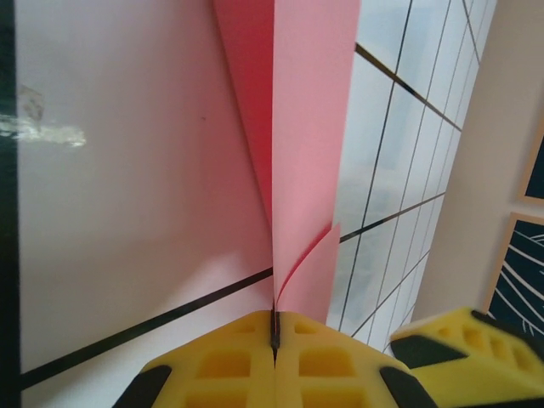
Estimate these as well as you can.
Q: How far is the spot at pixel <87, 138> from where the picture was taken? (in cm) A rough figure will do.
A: 7 centimetres
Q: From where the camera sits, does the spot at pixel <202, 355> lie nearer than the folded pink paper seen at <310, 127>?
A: yes
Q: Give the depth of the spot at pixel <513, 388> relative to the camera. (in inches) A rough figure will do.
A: 5 inches
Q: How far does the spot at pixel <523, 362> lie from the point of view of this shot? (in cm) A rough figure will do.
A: 14 centimetres
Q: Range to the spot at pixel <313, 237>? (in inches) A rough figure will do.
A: 6 inches
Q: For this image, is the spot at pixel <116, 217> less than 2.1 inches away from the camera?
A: no
